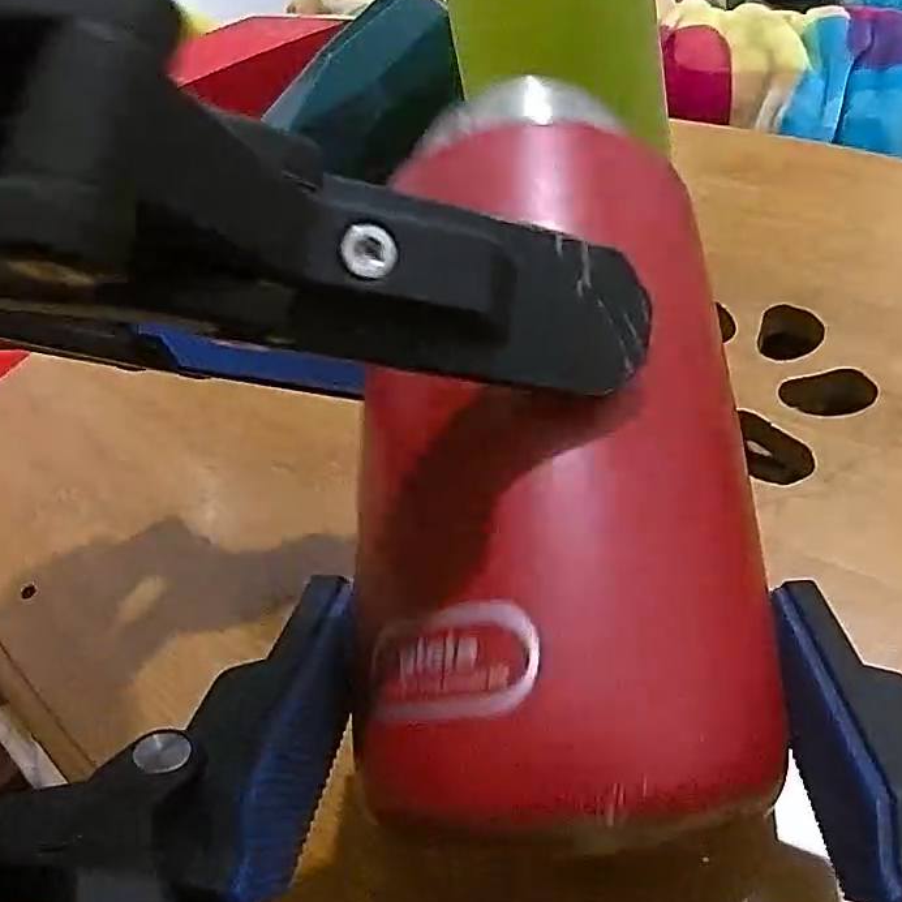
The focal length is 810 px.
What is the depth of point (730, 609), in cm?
9.6
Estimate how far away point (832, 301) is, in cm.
23.3
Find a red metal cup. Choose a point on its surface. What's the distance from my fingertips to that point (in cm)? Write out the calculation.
Where the fingertips would meet: pixel (561, 619), depth ~ 12.9 cm
Red metal cup: pixel (562, 593), depth ~ 9.0 cm
Ahead = object depth - fingertip depth = 9.0 - 12.9 = -3.9 cm
Right of the fingertips ~ 0.0 cm
Down from the fingertips ~ -1.4 cm
Straight-line distance = sqrt(ahead**2 + right**2 + down**2) = sqrt((-3.9)**2 + 0.0**2 + (-1.4)**2) = 4.1 cm
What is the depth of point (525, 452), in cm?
9.9
